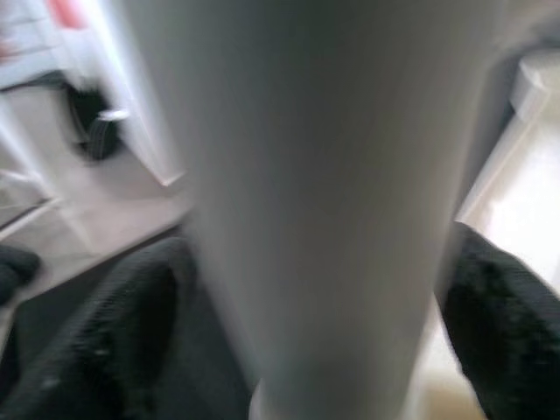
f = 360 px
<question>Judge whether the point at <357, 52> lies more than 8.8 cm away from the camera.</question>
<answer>no</answer>
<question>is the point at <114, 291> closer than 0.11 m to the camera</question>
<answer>yes</answer>
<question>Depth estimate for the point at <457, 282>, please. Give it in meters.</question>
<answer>0.073 m</answer>
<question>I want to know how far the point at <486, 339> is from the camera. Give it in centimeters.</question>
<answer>6.8 cm</answer>
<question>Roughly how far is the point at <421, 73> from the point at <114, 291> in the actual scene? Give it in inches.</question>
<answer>2.5 in</answer>
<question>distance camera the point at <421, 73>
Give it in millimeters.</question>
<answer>43 mm</answer>
